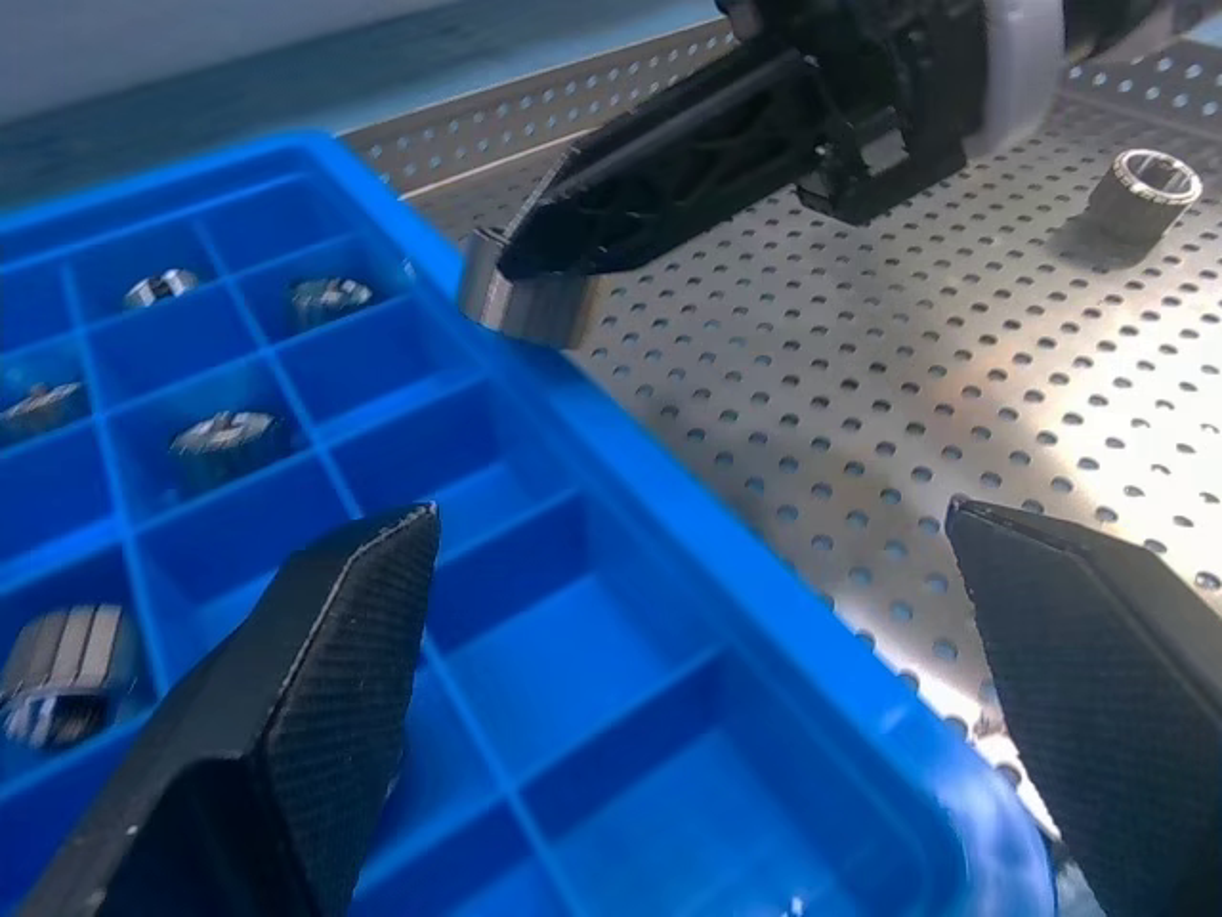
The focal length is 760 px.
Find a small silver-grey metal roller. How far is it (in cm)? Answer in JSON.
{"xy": [231, 444], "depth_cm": 22.0}
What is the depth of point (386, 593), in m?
0.085
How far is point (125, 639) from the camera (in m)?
0.174
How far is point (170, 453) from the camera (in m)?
0.221
